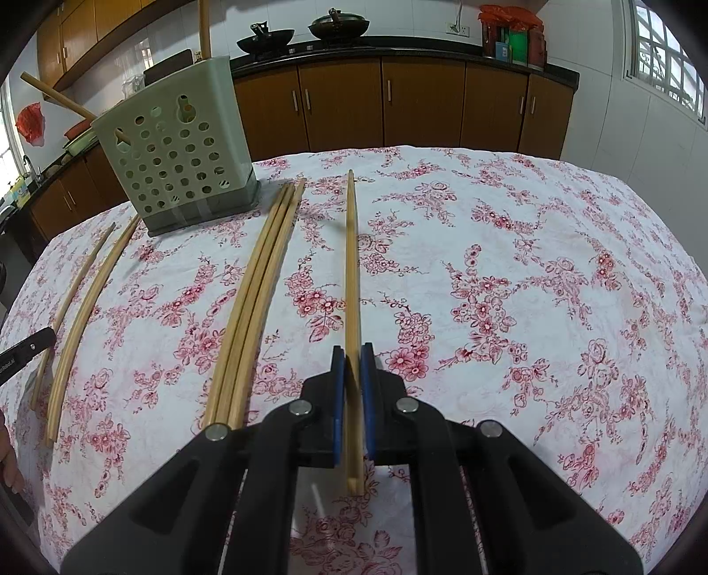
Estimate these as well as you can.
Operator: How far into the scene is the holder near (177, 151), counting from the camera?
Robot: Around 6.8 inches.
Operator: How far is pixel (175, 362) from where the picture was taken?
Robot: I'd say 5.3 inches.
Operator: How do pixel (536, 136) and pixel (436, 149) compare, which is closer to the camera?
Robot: Pixel (436, 149) is closer to the camera.
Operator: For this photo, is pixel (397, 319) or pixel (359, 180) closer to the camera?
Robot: It's pixel (397, 319).
